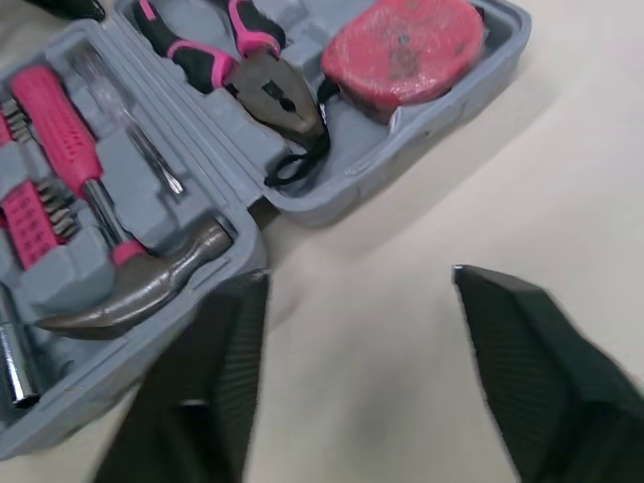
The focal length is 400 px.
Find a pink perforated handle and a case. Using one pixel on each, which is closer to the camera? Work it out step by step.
Pink perforated handle: at (67, 143), depth ≈ 18.0 cm
Case: at (219, 151), depth ≈ 15.8 cm
Compare the depths: 15.8 < 18.0
Closer to the camera: case
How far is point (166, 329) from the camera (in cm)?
13.2
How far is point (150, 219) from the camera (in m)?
0.153
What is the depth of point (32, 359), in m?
0.145
